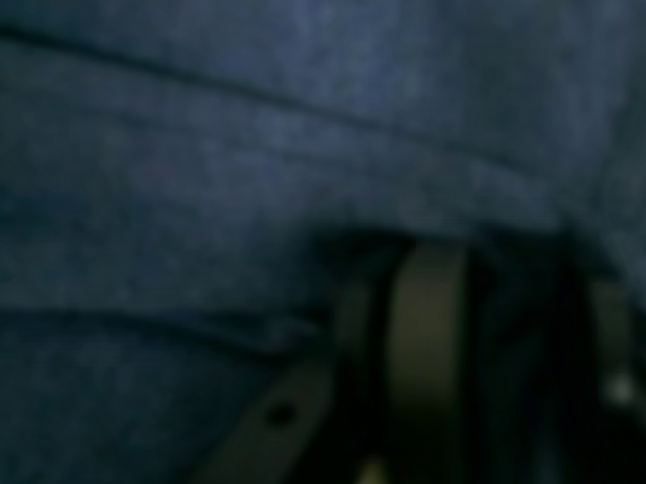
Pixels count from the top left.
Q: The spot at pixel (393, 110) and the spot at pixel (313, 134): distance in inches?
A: 0.4 inches
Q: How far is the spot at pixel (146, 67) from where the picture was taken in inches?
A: 4.5 inches
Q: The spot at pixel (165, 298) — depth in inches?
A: 4.6 inches
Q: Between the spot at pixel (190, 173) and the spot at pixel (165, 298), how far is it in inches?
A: 0.7 inches
